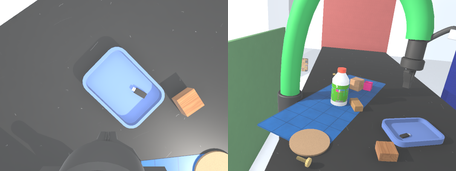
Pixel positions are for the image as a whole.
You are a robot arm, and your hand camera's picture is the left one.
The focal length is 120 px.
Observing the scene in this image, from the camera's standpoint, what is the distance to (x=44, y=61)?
0.27m

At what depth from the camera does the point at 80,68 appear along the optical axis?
27.2 centimetres

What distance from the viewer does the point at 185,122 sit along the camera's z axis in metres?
0.29

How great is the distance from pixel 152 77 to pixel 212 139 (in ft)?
0.68

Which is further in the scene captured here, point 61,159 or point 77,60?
point 61,159

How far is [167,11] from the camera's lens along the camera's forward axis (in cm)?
26.4

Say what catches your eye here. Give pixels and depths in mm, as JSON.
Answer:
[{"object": "plug", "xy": [139, 92], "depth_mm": 271}, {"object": "block", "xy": [188, 101], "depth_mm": 260}, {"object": "coaster", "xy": [215, 164], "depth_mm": 295}, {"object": "tray", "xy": [118, 86], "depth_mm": 274}]

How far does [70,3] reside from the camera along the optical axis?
259 mm

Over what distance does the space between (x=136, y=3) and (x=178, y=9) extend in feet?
0.30

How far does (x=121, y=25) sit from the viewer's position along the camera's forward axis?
0.27m

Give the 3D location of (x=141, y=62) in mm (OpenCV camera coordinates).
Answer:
(61, -51, 273)

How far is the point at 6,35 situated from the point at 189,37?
0.39 metres

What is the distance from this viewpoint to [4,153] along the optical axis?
11.26 inches

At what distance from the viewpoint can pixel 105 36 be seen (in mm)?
266

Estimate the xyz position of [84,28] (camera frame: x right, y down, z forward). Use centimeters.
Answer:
(-6.1, -12.1, 26.4)

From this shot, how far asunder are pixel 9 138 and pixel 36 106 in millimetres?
97
